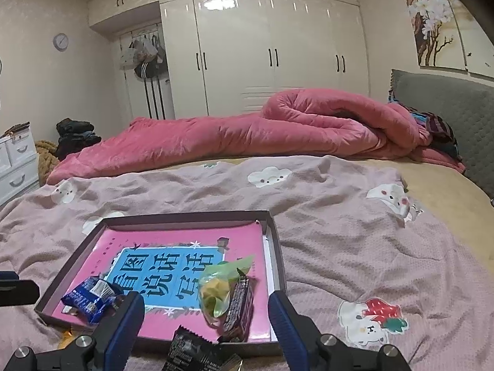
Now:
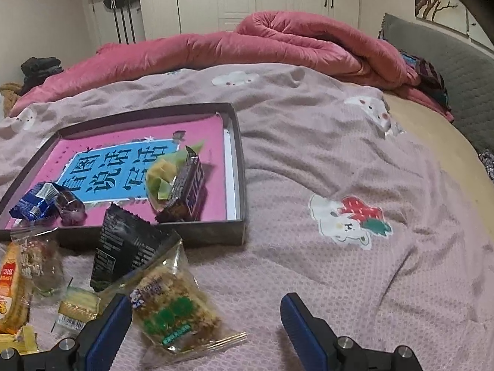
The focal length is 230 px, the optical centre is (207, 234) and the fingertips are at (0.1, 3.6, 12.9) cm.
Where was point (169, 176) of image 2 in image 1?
[223, 294]
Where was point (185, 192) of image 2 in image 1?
[240, 316]
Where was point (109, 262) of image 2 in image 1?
out of view
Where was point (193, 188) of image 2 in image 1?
[246, 309]
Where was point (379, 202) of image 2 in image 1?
[398, 299]
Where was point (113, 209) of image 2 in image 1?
[181, 330]
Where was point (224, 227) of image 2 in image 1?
[271, 346]
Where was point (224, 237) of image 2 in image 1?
[270, 351]
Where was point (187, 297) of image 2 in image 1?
out of view
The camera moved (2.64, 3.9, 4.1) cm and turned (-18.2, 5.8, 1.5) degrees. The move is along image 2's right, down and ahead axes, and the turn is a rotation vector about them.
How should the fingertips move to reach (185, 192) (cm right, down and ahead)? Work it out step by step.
In image 1: (240, 316)
Lens distortion: too large to triangulate
Estimated depth ≈ 17.1 cm
Right of the camera = (x − centre x) × depth / focal length = (185 − 207) × 17.1 / 230 = -1.6 cm
Down from the camera = (y − centre y) × depth / focal length = (192 − 234) × 17.1 / 230 = -3.1 cm
From the fingertips = (right, down, depth) − fingertips = (-1.6, -3.1, 17.1) − (0.1, 3.6, 12.9) = (-1.7, -6.7, 4.2) cm
If I closed now, would that point be between the fingertips? no
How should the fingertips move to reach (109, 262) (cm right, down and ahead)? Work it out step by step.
In image 1: out of view, so can't triangulate
Estimated depth ≈ 14.4 cm
Right of the camera ≈ -6.7 cm
Down from the camera ≈ 1.8 cm
From the fingertips = (right, down, depth) − fingertips = (-6.7, 1.8, 14.4) − (0.1, 3.6, 12.9) = (-6.8, -1.8, 1.5) cm
If I closed now, would that point be between the fingertips? no
